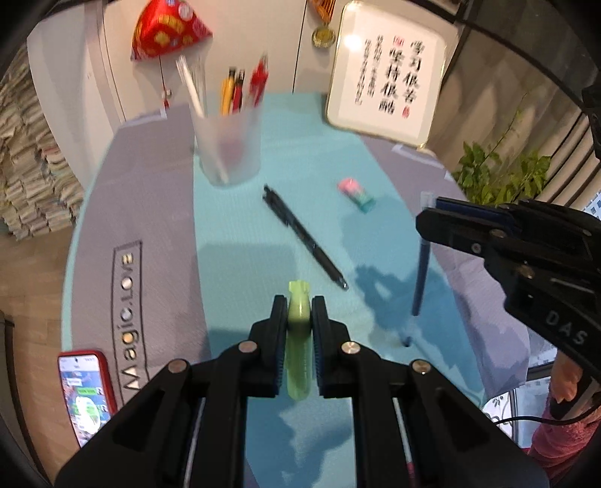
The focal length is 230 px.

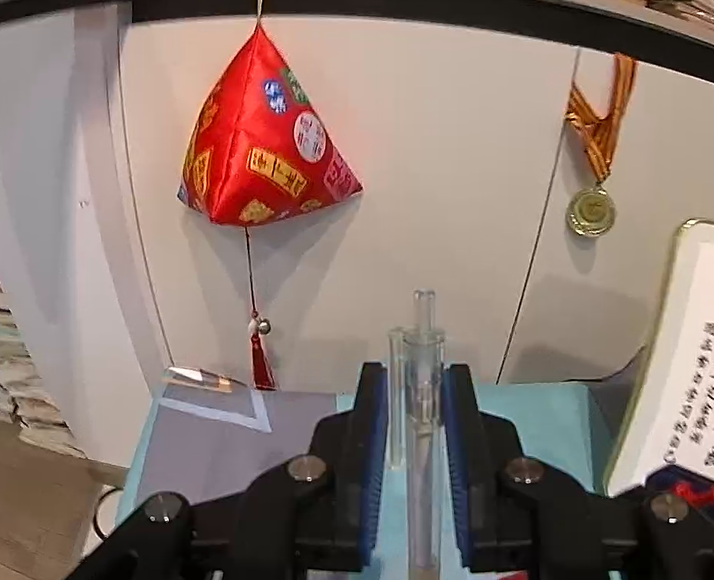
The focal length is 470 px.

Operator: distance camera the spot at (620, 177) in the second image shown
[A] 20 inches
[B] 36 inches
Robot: [A]
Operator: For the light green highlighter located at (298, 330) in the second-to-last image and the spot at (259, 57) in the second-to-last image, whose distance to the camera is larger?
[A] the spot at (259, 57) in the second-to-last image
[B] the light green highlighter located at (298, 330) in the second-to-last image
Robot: [A]
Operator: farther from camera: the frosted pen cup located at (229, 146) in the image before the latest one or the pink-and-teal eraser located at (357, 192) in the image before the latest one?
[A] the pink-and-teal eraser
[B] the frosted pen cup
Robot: [A]
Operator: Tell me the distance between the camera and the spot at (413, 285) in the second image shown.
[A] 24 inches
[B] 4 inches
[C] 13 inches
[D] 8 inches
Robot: [A]
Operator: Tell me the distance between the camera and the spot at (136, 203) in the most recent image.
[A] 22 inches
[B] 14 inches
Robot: [A]
